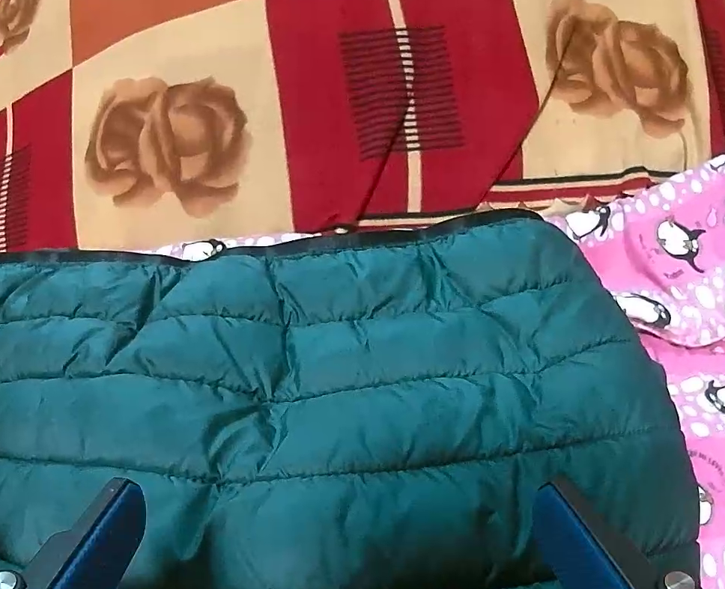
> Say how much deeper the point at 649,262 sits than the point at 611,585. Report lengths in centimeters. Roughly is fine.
30 centimeters
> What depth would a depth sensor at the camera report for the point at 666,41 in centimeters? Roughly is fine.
40 centimeters
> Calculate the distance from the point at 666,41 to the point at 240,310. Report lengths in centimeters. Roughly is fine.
56 centimeters
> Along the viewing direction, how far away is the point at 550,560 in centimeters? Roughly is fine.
9 centimeters
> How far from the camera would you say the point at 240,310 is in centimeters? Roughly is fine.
21 centimeters
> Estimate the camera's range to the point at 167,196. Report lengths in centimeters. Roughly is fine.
46 centimeters
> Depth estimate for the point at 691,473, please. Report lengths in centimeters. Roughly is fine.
13 centimeters
